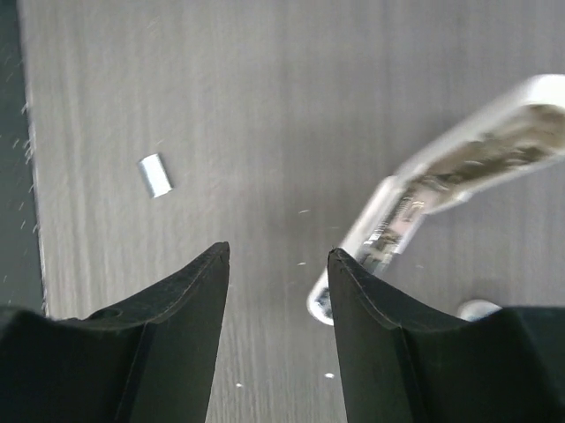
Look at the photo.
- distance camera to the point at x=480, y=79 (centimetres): 21.9
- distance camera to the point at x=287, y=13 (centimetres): 21.5
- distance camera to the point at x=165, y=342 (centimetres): 7.1
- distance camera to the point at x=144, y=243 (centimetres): 22.7
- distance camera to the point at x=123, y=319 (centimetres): 7.0
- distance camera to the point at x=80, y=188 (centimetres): 22.3
